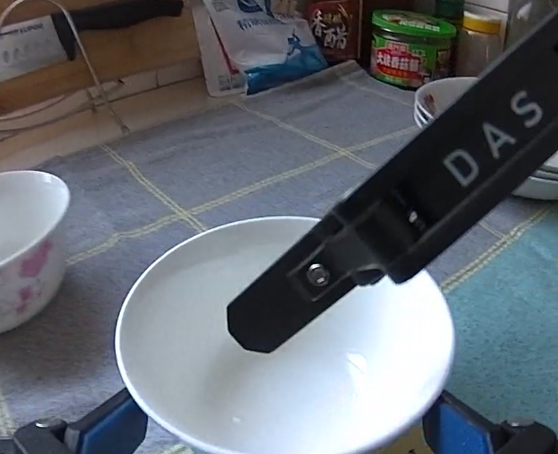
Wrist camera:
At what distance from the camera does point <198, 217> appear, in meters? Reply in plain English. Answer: The distance from the camera to point <198, 217> is 0.33 meters.
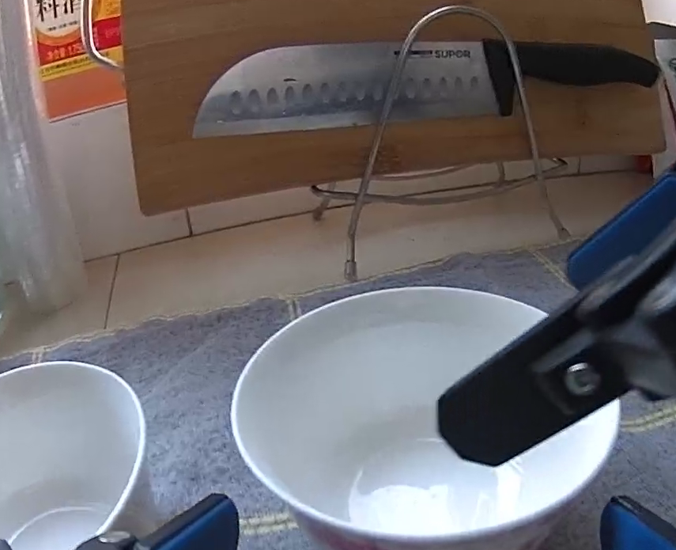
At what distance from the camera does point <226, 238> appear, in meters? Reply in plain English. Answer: The distance from the camera to point <226, 238> is 0.41 meters.
